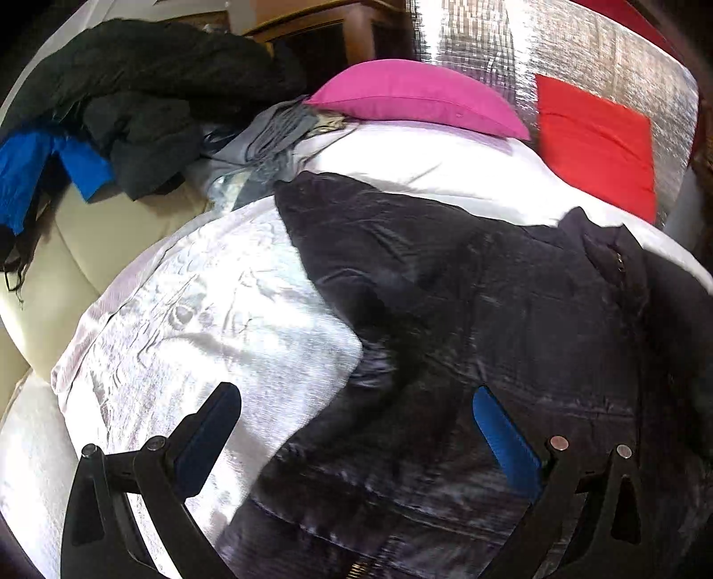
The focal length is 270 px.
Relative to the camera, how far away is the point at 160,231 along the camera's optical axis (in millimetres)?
380

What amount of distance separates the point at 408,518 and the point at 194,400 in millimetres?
185

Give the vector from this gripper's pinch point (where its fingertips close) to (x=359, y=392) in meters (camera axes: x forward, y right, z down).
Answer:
(0.024, 0.003, 0.016)

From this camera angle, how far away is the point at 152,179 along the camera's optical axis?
11.63 inches

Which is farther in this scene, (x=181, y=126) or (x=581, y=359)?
(x=181, y=126)

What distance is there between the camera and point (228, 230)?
0.38 meters

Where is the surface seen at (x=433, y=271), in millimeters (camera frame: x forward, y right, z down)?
(185, 55, -24)

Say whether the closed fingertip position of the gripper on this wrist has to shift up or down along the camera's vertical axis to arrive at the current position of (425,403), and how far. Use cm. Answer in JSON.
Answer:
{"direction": "down", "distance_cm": 2.5}

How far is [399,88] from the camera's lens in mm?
354

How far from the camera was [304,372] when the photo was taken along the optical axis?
202 mm

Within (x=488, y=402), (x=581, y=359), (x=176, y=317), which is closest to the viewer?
(x=488, y=402)

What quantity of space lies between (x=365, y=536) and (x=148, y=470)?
0.369 ft

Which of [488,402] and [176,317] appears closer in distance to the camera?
[488,402]

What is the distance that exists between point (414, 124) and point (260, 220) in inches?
12.94

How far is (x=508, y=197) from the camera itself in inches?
14.45

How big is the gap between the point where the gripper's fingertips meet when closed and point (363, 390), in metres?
0.03

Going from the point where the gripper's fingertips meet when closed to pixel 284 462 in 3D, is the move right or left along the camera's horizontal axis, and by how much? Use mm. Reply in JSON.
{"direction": "left", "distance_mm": 39}

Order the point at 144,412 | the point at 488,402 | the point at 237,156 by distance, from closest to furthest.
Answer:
1. the point at 488,402
2. the point at 144,412
3. the point at 237,156

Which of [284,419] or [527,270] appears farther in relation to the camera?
[527,270]

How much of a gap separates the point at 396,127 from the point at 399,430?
492 millimetres

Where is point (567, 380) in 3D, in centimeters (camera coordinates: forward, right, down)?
(15.3, 15.9, 5.6)

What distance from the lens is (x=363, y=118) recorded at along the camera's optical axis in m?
0.45

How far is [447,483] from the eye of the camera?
0.403 feet

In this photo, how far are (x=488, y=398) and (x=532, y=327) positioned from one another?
13.4cm

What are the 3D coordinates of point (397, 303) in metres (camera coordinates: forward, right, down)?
(0.162, 0.025, -0.001)

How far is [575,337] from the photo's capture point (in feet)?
0.57

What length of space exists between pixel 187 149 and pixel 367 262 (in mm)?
370
